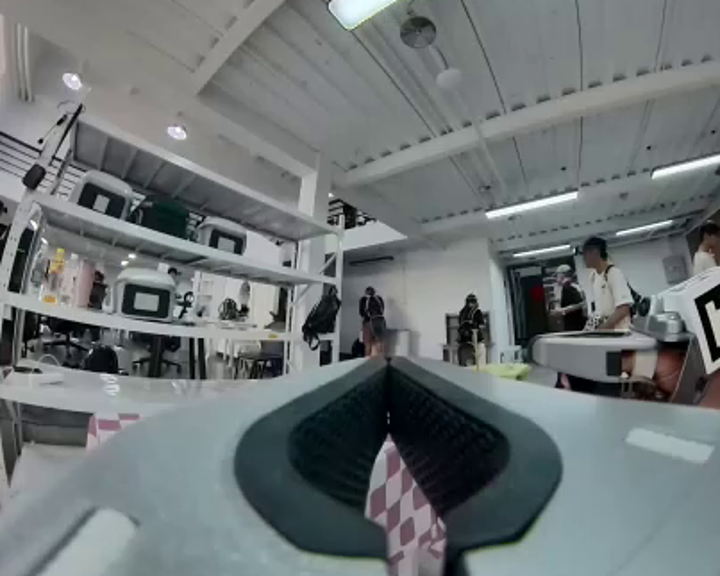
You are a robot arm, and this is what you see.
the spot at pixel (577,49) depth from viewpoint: 1.15m
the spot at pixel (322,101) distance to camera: 2.04m
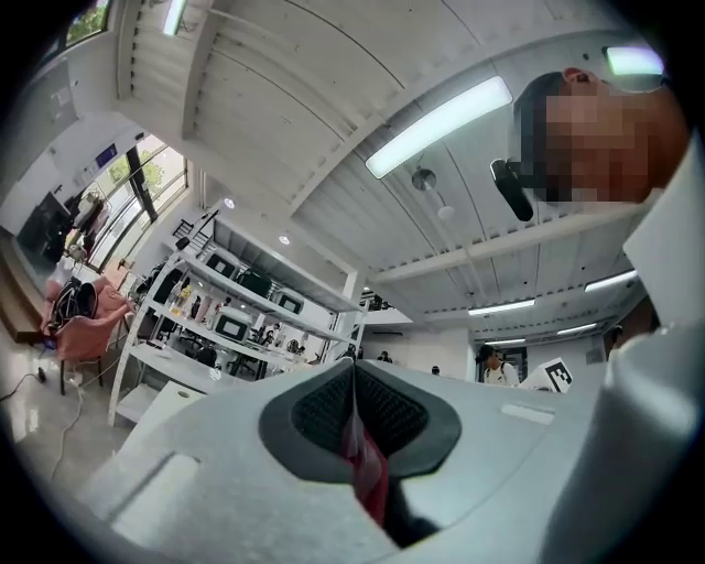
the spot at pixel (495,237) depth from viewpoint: 1.84m
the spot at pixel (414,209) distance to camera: 1.91m
